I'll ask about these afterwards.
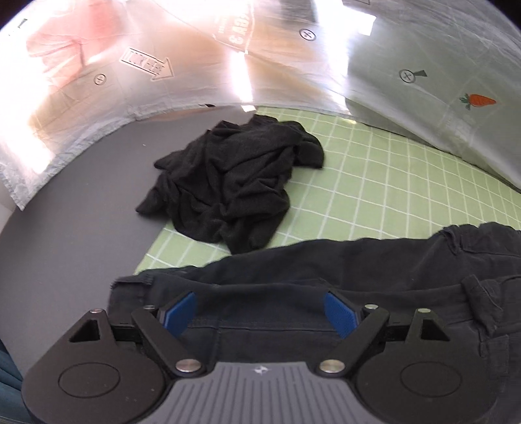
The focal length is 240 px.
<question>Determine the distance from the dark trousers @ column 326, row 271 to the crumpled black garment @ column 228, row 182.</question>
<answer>17.9 centimetres</answer>
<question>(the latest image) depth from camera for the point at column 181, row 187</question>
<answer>33.3 centimetres</answer>
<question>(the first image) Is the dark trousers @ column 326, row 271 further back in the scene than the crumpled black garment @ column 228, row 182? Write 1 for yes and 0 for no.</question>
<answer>0</answer>
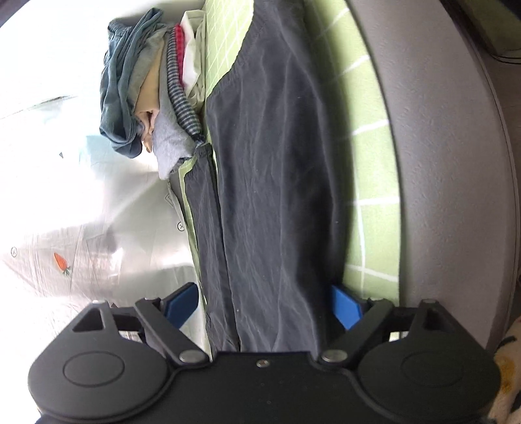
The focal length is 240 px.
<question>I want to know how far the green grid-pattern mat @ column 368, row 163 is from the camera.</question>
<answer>12.1 centimetres</answer>
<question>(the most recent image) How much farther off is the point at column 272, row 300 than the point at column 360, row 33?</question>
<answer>14.8 centimetres</answer>
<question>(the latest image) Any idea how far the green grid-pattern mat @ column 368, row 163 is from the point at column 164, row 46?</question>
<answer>52.6 centimetres</answer>
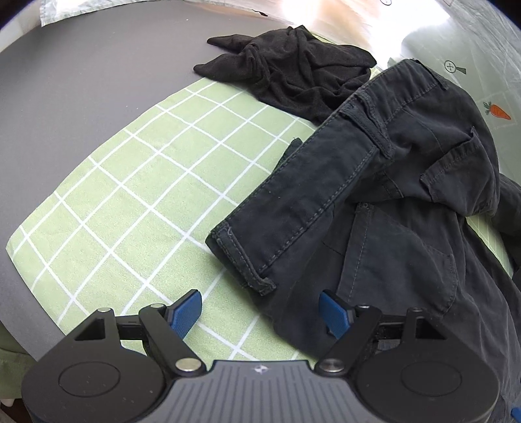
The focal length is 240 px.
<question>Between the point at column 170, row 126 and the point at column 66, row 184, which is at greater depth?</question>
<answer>the point at column 170, row 126</answer>
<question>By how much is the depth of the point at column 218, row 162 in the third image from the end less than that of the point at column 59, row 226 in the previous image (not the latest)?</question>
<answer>16.0 centimetres</answer>
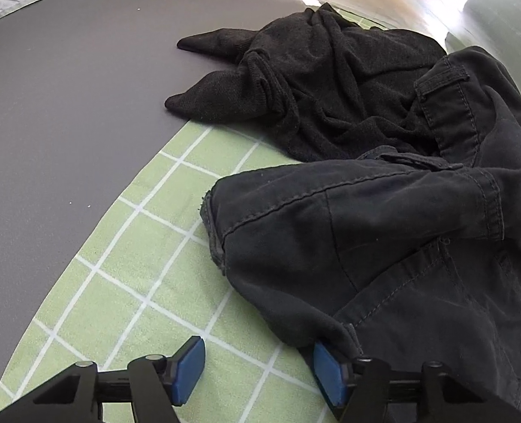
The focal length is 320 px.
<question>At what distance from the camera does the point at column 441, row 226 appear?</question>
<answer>15.2 centimetres</answer>
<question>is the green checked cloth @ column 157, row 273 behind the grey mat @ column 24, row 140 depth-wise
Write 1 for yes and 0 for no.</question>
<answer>0</answer>
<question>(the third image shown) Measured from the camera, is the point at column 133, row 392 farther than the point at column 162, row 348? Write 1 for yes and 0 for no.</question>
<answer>0</answer>
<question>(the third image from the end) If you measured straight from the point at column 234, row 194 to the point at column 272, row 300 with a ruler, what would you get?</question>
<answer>14.4 centimetres</answer>
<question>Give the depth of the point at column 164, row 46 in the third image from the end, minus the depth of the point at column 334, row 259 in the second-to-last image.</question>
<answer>20.5 centimetres</answer>
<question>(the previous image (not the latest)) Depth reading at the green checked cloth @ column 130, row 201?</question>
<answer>17.2 centimetres</answer>
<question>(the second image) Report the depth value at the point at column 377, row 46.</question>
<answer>9.4 centimetres</answer>
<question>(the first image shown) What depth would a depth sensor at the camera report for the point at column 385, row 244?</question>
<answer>27.1 centimetres</answer>
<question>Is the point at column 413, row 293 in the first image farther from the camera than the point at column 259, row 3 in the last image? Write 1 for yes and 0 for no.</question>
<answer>0</answer>
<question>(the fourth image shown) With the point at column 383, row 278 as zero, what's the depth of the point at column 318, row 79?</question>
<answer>7.5 centimetres</answer>
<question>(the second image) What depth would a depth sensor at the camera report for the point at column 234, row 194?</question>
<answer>31.3 centimetres</answer>
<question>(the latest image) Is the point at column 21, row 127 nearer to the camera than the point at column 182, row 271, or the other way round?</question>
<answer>the point at column 182, row 271</answer>
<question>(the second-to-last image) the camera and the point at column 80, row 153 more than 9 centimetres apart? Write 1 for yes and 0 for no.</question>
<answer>1</answer>
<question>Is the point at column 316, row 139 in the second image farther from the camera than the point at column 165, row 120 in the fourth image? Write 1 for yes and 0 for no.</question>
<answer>0</answer>
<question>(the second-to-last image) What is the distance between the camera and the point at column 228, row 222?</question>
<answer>14.1 centimetres</answer>
